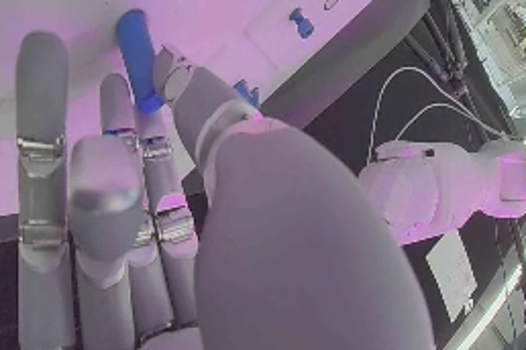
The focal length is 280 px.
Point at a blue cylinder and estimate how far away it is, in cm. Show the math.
Position in the image: (131, 31)
Opposite edges: (128, 13), (151, 111)
Apparent span = sqrt((151 - 128)^2 + (111 - 13)^2) = 101 px
Real span ≈ 4.2 cm
Distance from the camera = focal length * real span / apparent span = 280 * 4.2 / 101 = 11.6 cm
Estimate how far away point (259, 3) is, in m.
0.192
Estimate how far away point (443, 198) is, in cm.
28.4
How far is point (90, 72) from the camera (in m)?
0.147
